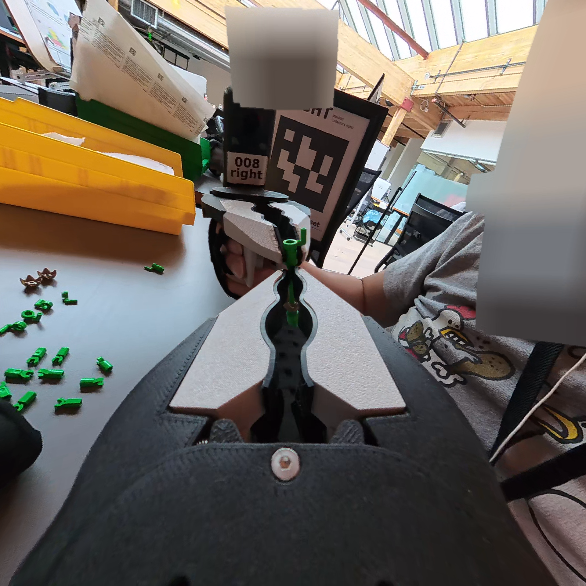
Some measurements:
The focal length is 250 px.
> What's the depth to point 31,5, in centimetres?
77.9 centimetres
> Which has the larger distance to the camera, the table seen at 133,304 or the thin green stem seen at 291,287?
the table
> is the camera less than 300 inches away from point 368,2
yes
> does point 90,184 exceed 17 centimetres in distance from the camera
yes
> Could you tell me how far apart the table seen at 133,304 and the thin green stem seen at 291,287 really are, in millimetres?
225 millimetres
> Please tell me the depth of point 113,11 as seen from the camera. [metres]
0.470 metres
